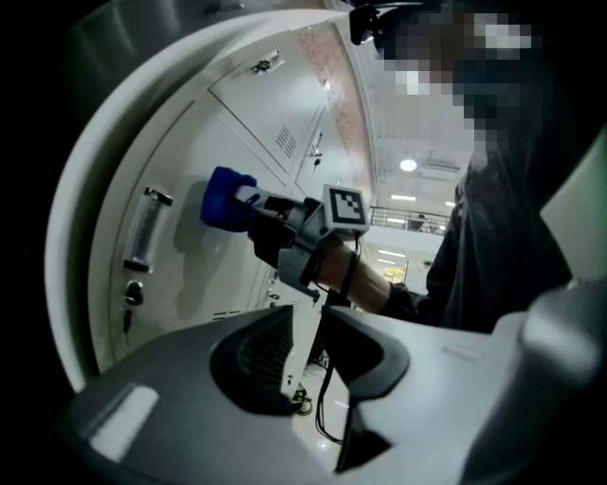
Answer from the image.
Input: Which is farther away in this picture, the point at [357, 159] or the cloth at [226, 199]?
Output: The point at [357, 159].
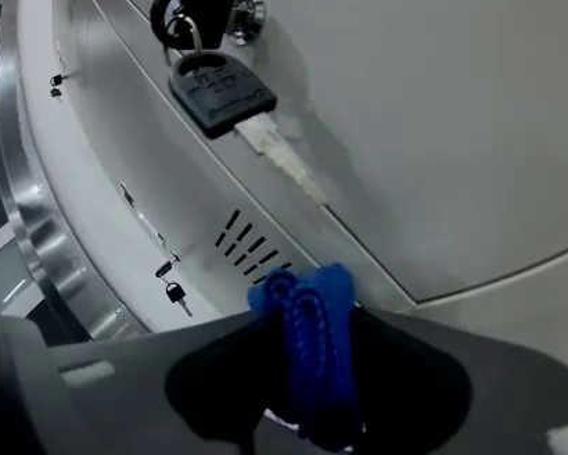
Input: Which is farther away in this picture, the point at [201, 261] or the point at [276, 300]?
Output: The point at [201, 261].
